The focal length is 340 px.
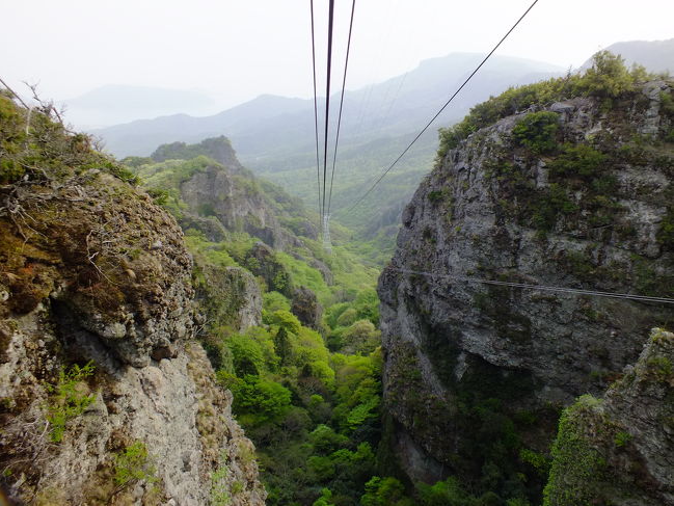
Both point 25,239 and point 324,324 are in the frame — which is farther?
point 324,324

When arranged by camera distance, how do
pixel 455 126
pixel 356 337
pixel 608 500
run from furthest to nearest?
pixel 356 337, pixel 455 126, pixel 608 500

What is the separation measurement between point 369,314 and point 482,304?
3497cm

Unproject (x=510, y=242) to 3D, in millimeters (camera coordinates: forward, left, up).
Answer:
(15144, -7636, 452)

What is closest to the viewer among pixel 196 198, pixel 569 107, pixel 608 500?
pixel 608 500

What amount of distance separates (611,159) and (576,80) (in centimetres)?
485

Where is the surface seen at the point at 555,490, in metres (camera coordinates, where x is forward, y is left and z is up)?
(10.30, -6.53, -7.13)

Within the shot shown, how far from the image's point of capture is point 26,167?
5817 mm

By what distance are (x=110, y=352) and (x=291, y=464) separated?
18.7m

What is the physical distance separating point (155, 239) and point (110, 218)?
3.36ft

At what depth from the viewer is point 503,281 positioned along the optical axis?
14.9 metres

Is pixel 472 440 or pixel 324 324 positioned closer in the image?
pixel 472 440

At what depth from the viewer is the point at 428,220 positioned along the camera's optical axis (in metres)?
20.4

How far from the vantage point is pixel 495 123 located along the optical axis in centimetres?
1751

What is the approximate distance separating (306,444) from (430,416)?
9721mm

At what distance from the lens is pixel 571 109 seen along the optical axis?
1513 cm

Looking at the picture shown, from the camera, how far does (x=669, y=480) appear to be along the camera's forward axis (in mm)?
8306

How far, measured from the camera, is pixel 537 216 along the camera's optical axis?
47.7 feet

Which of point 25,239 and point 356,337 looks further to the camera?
point 356,337

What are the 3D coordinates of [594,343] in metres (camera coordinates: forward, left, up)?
(12.86, -9.63, -3.38)

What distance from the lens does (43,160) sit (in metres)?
6.13

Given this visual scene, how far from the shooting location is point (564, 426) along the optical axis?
10508 mm

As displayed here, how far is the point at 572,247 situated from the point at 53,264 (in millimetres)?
16182
